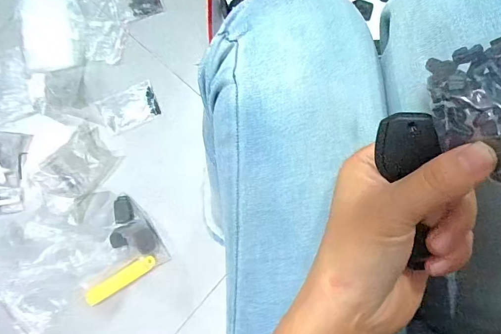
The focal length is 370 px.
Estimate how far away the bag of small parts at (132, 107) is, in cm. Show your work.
Endpoints: (102, 120), (156, 96)
True span ≈ 10.4 cm
Apparent span = √((156 - 102)² + (120 - 96)²) = 59 px
Distance from the camera = focal length · true span / apparent span = 370 · 10.4 / 59 = 65.2 cm
